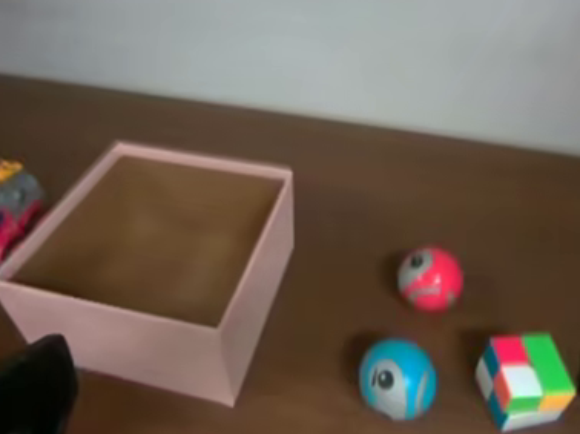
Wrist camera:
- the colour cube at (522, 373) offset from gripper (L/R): 6.1 inches to the right.
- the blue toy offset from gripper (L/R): 2.3 inches to the right.
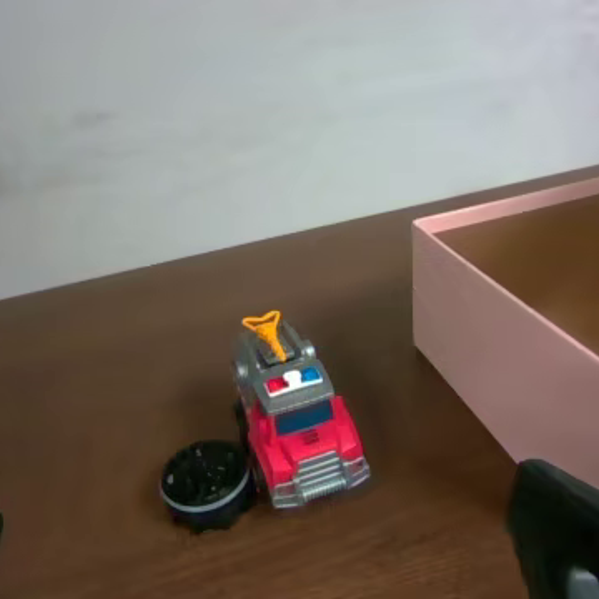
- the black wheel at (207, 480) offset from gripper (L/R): 1.1 inches to the left.
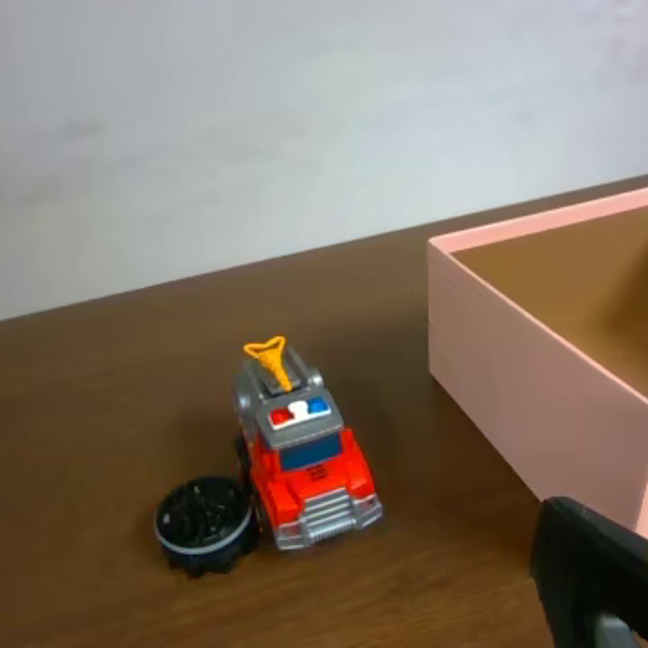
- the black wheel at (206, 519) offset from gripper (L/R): 1.1 inches to the left.
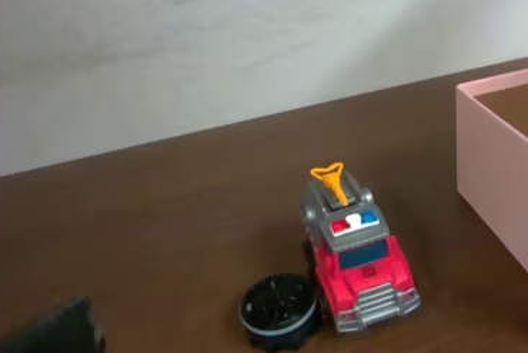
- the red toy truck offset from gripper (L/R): 0.8 inches to the right.
